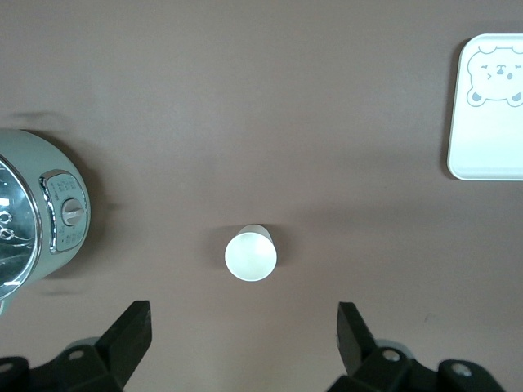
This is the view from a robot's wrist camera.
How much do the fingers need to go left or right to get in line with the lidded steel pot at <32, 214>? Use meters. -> Maybe 0.297 meters to the left.
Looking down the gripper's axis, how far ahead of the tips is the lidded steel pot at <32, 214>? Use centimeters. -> 25.3 centimeters more.
